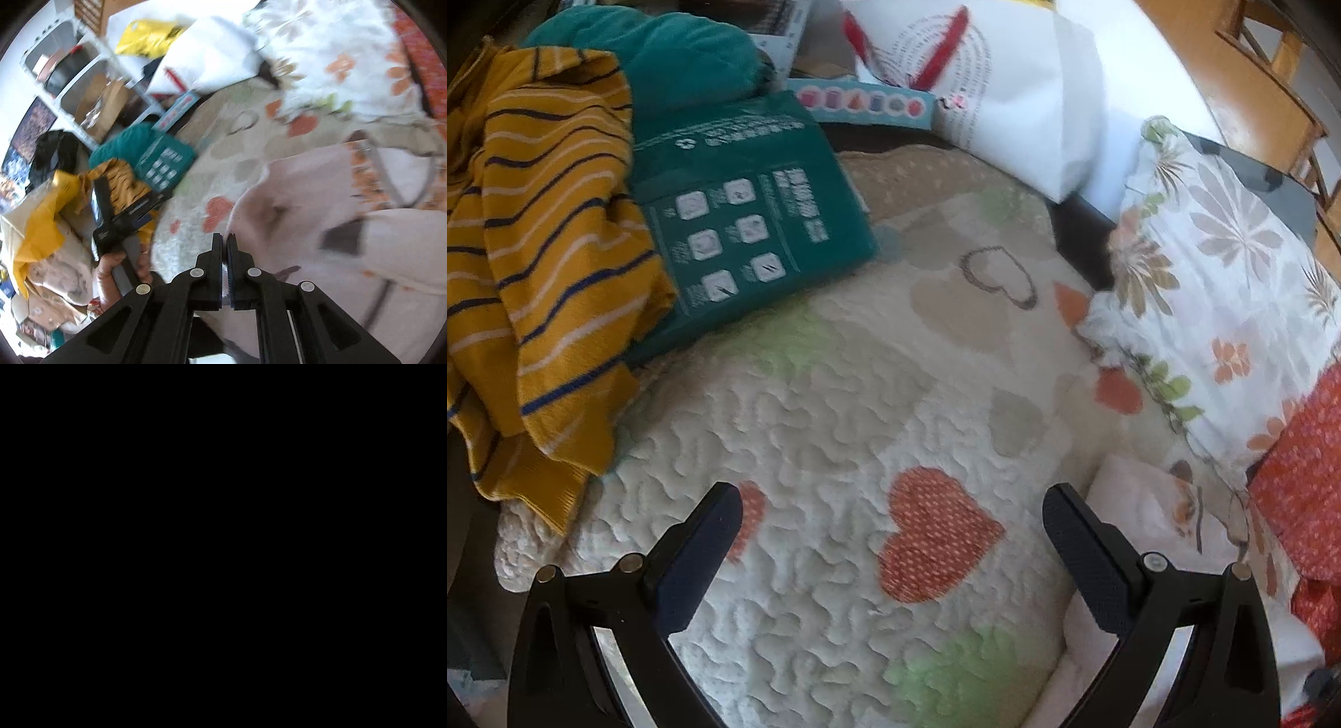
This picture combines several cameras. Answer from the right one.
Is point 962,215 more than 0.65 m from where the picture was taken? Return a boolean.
False
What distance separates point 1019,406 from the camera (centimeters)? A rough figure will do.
31 cm
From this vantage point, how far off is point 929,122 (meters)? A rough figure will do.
0.41 m
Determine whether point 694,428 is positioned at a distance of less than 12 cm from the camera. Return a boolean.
False
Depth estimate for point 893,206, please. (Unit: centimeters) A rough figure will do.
39 cm
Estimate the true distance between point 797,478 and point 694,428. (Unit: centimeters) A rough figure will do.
7 cm
